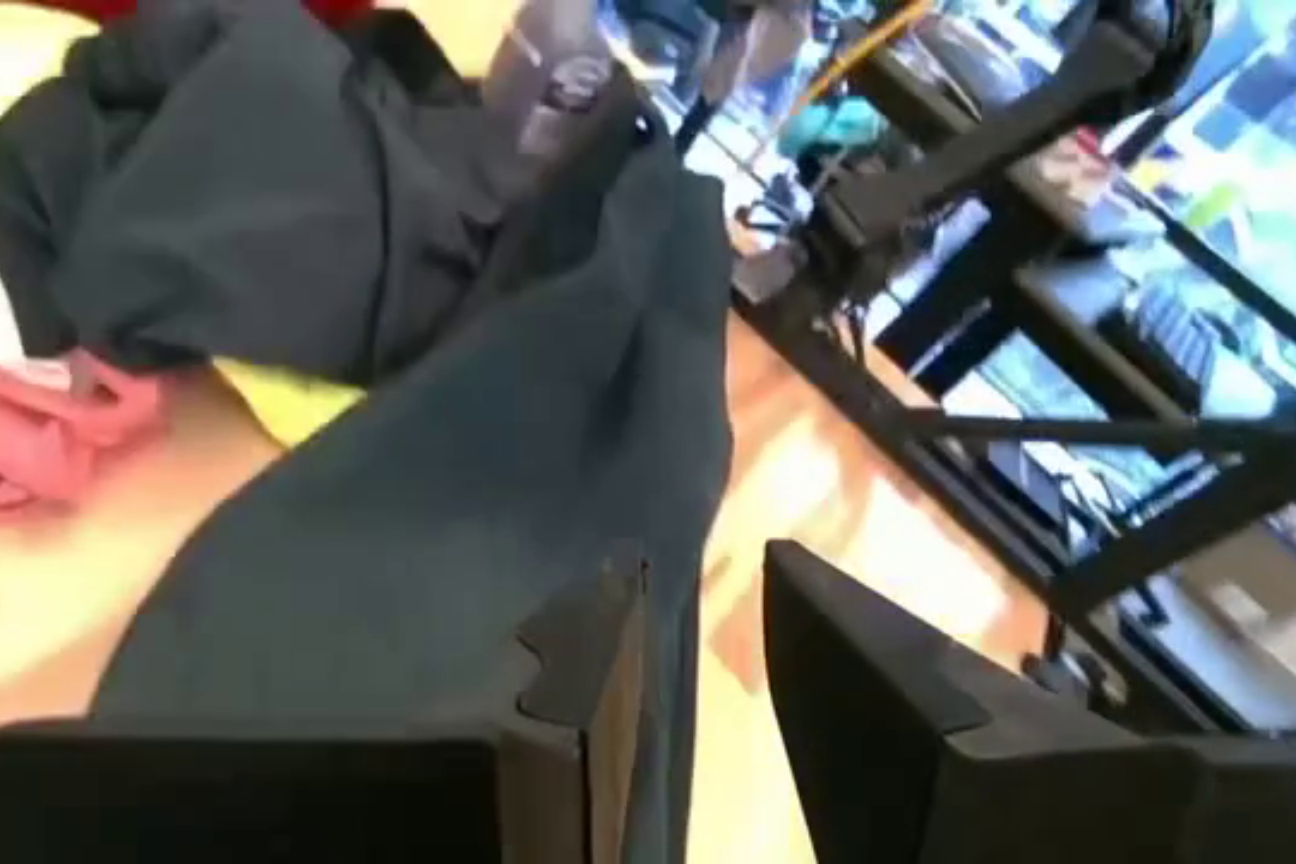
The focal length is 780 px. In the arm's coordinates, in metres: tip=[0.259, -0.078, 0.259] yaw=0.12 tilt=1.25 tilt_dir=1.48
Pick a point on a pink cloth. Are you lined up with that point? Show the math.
Pink cloth: pixel (13, 440)
Where the gripper would land if it went straight down: below the image
Offset right in the image ≈ -0.144 m
Offset up in the image ≈ 0.157 m
Image right, in the arm's axes = (cos(yaw), sin(yaw)) = (cos(0.12), sin(0.12)) = (0.993, 0.120)
Image up, in the arm's axes = (-sin(yaw), cos(yaw)) = (-0.120, 0.993)
Move = offset right × image right + offset up × image up = -0.144 × (0.993, 0.120) + 0.157 × (-0.120, 0.993) = (-0.162, 0.139) m
Target = tip + move = (0.259, -0.078) + (-0.162, 0.139) = (0.097, 0.061) m
Length of the move = √((-0.162)² + 0.139²) = 0.213 m
Lined up (within 0.02 m)? 0.213 ≥ 0.02, so no
